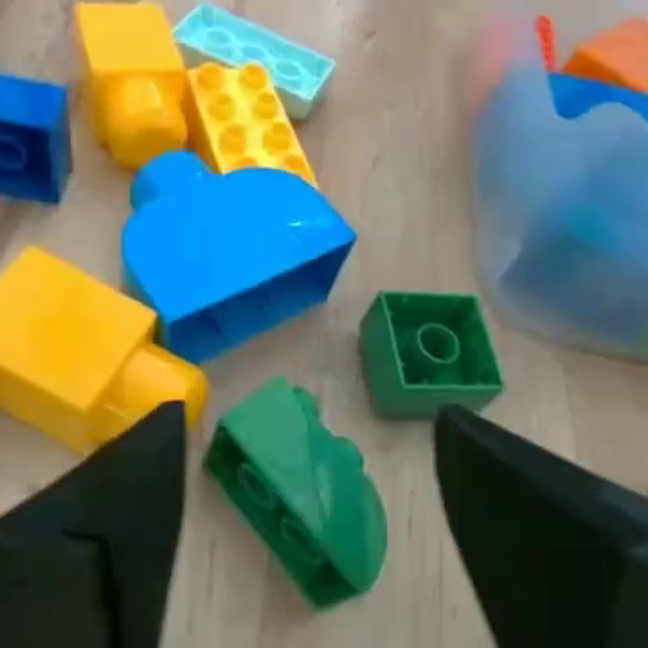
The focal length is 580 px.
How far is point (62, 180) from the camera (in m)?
0.184
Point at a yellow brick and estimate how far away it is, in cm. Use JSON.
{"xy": [58, 351], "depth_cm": 13.1}
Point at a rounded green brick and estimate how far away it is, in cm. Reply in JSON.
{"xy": [301, 486], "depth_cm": 12.5}
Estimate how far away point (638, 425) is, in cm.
18.8
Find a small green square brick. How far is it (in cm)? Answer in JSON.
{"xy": [432, 346], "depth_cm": 16.7}
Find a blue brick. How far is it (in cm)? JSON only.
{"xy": [229, 243], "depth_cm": 15.4}
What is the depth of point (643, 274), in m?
0.163
